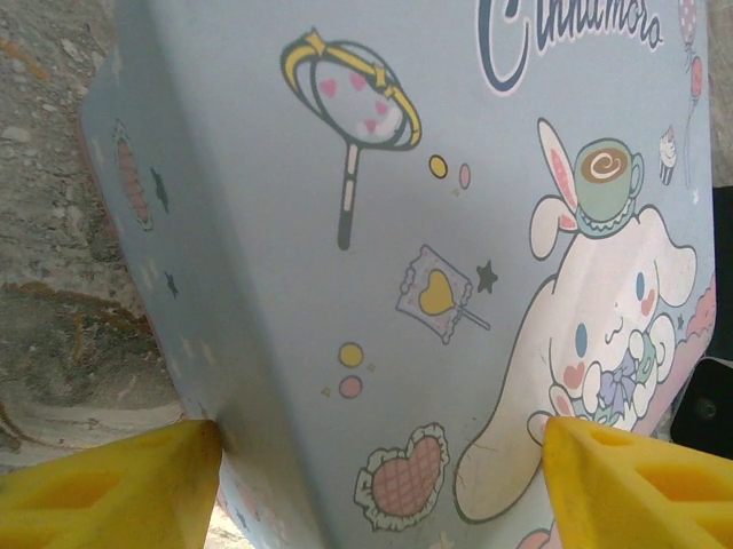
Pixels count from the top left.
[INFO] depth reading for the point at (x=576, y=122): 9.7 cm
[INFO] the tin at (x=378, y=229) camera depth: 6.7 cm
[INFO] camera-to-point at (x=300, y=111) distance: 6.0 cm
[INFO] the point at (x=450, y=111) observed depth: 7.4 cm
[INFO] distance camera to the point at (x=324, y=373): 6.4 cm
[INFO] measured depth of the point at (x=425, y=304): 7.2 cm
